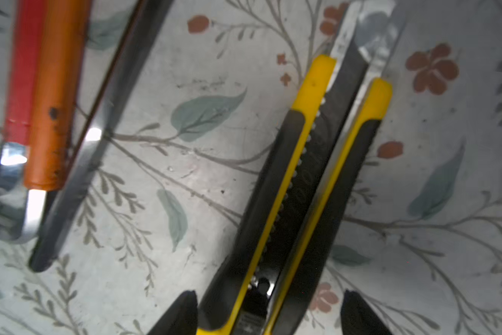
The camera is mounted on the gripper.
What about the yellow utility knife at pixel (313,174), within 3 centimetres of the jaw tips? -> No
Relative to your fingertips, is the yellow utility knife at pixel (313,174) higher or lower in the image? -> Higher
